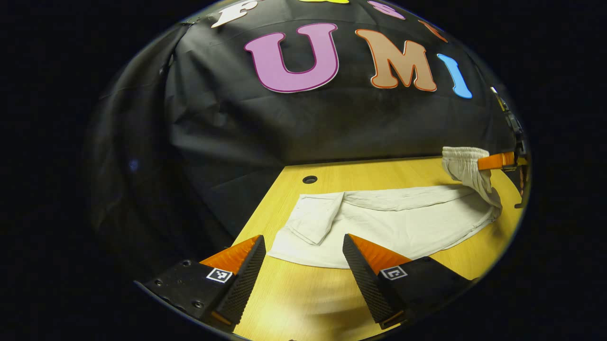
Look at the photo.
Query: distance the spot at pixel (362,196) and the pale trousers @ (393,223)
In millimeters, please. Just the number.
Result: 131
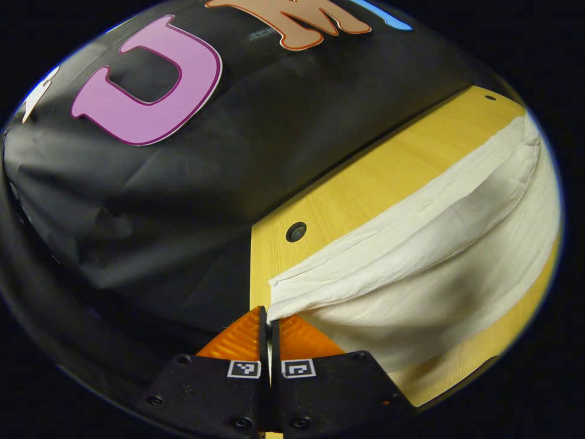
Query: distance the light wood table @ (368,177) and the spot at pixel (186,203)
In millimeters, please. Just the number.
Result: 417
